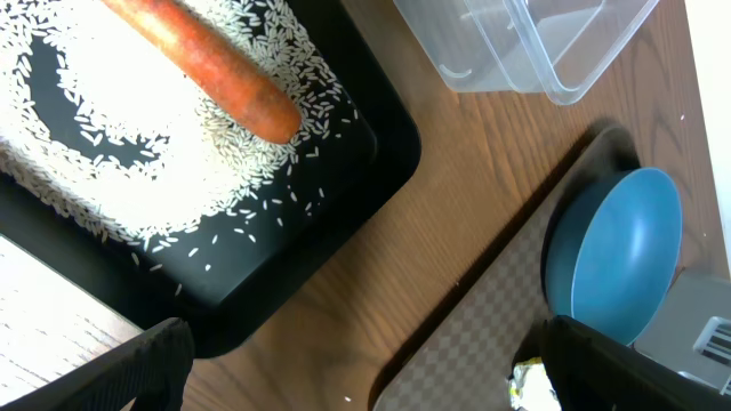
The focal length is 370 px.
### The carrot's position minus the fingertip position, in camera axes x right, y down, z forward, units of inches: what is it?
[-3.2, -4.3, 3.4]

